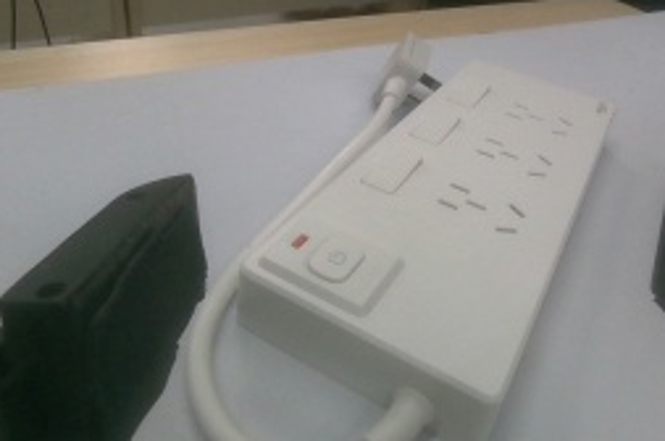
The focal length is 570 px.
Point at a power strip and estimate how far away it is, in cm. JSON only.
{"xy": [398, 279], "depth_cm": 17.7}
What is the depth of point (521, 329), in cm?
16.8
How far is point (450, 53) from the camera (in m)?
0.397
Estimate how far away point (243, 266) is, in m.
0.175
